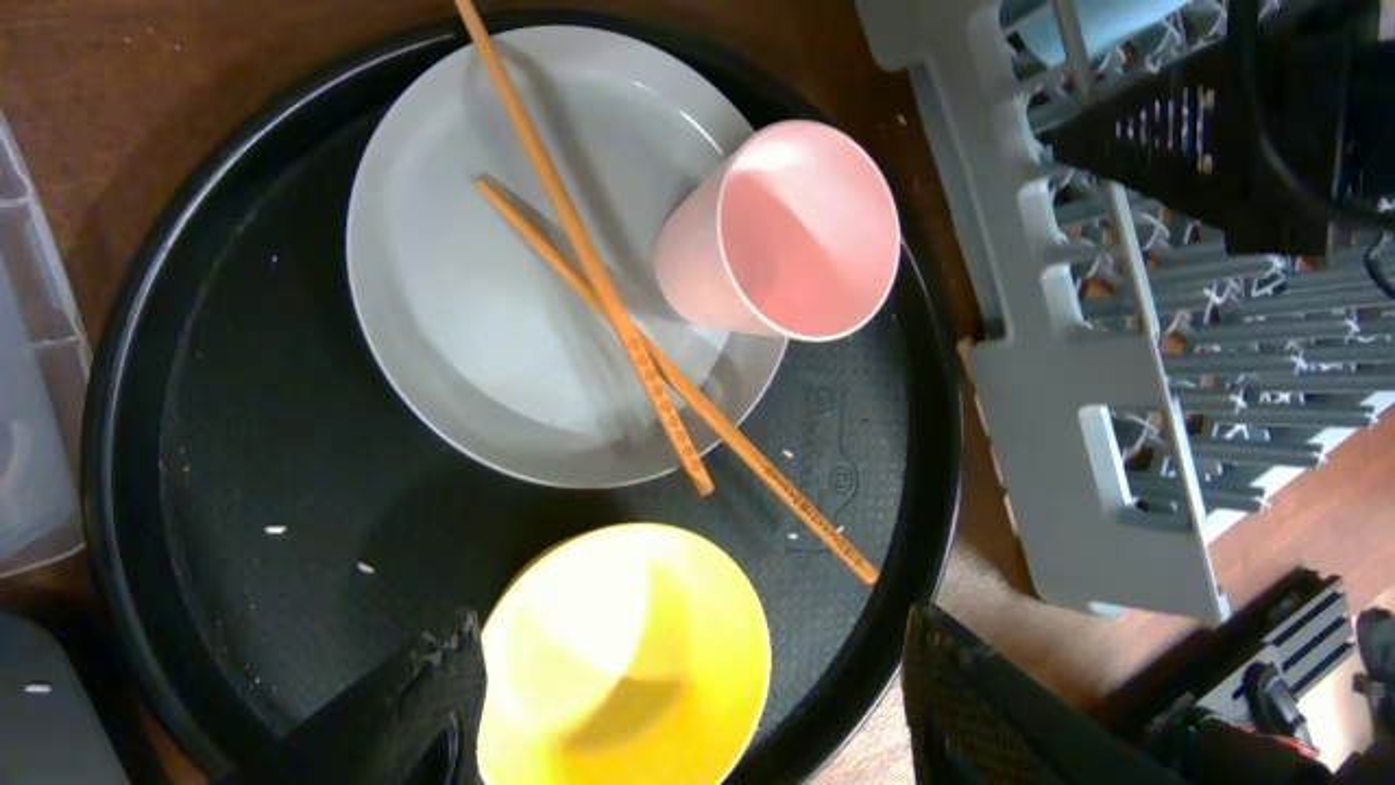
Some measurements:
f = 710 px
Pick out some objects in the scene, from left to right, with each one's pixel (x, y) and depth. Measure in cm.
black round tray: [269, 522]; 26.2 cm
white plate: [469, 328]; 28.6 cm
yellow bowl: [628, 653]; 31.3 cm
wooden chopstick: [792, 498]; 30.8 cm
pink cup: [796, 236]; 29.6 cm
gray dish rack: [1145, 387]; 29.7 cm

